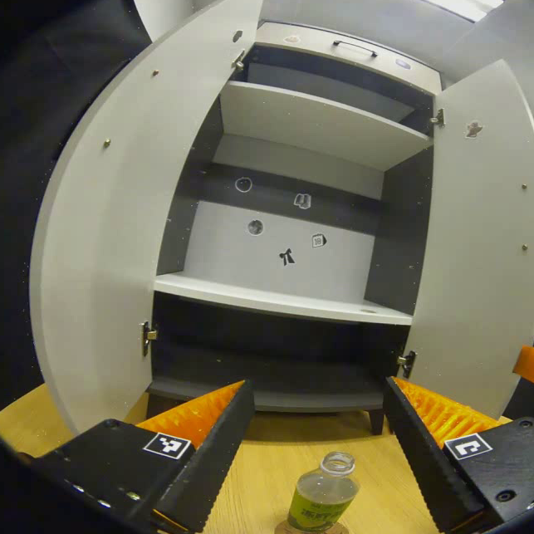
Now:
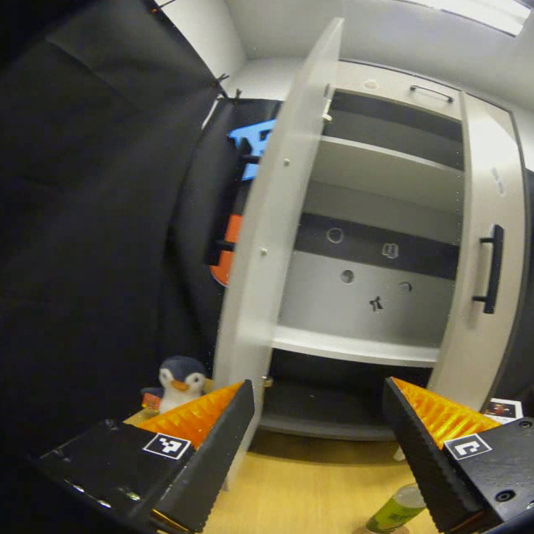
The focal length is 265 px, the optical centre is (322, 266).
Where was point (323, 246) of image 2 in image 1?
[230, 195]
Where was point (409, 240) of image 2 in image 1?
[324, 191]
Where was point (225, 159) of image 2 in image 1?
hidden
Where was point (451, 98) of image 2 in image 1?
[376, 54]
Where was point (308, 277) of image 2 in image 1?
[212, 228]
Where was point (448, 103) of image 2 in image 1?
[373, 57]
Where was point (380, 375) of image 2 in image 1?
[295, 337]
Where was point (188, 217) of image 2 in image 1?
hidden
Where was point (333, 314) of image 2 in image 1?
[240, 268]
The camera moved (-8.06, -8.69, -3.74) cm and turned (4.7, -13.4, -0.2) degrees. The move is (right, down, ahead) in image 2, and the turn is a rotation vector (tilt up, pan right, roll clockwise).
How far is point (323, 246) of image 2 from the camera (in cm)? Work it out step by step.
Same point in image 1: (230, 195)
Lens distortion: too large to triangulate
Depth ≈ 69.9 cm
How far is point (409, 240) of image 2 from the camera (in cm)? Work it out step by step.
Same point in image 1: (324, 191)
Lens distortion: too large to triangulate
Depth ≈ 70.4 cm
